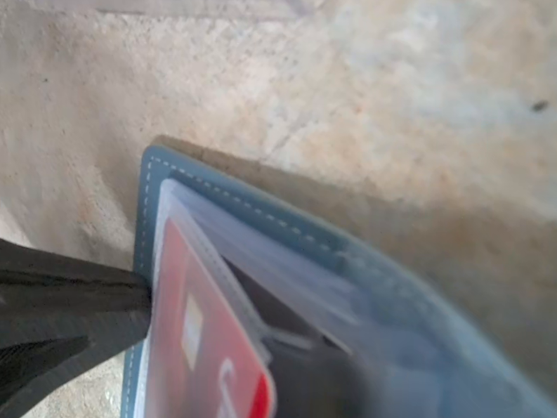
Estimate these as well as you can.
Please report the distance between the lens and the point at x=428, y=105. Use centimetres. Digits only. 7.7
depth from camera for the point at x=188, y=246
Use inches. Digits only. 3.7
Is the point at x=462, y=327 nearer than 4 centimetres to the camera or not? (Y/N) N
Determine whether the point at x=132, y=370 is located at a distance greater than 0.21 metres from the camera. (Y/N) N
